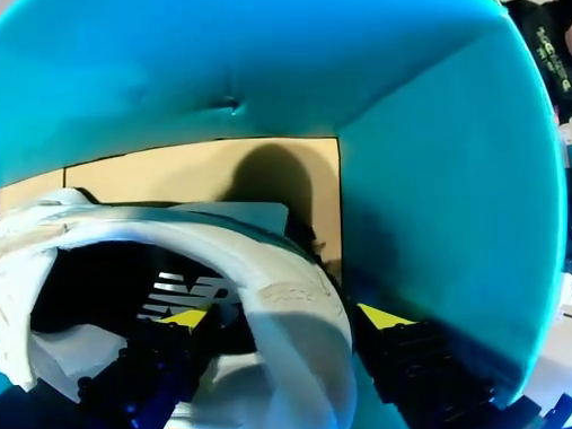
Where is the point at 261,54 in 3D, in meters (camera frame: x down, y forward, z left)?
(-0.049, 0.060, 0.008)

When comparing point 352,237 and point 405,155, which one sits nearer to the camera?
point 405,155

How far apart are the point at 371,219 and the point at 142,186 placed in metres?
0.142

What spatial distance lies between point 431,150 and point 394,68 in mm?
32

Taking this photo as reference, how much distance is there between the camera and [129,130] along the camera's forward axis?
0.098m

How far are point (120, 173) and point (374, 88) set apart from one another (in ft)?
0.521

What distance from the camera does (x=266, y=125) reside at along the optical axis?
0.416ft

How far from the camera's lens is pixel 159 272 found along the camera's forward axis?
97 millimetres

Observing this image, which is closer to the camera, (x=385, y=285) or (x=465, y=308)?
(x=465, y=308)

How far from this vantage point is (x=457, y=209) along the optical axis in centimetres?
6.1

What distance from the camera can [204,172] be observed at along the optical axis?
142 mm

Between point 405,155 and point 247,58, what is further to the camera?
point 405,155

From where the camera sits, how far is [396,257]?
9.9 cm

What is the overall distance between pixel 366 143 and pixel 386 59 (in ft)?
0.194

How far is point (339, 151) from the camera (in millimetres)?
155

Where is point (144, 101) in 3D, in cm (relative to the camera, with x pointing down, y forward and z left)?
(-4.6, 7.5, 5.6)

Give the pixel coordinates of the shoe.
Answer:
(79, 237)

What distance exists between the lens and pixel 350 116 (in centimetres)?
11.8
